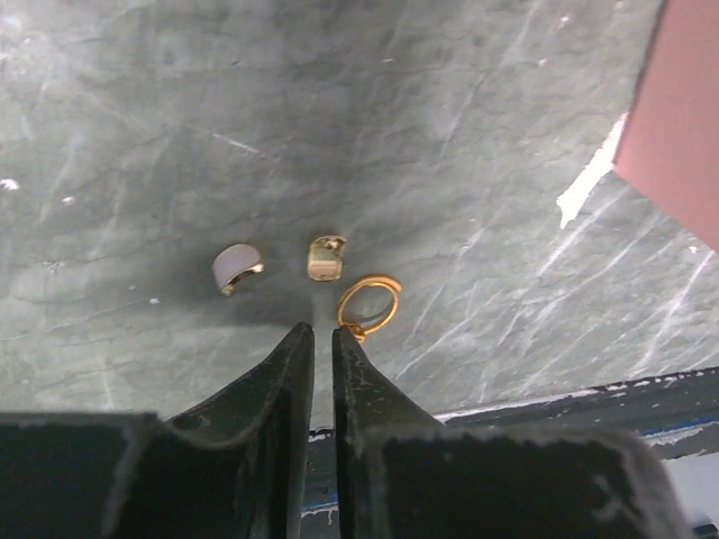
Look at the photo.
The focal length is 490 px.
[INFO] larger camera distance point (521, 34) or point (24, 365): point (24, 365)
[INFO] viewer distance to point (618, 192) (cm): 15.5
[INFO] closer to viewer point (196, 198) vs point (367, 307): point (196, 198)
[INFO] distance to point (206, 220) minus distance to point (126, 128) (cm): 2.0
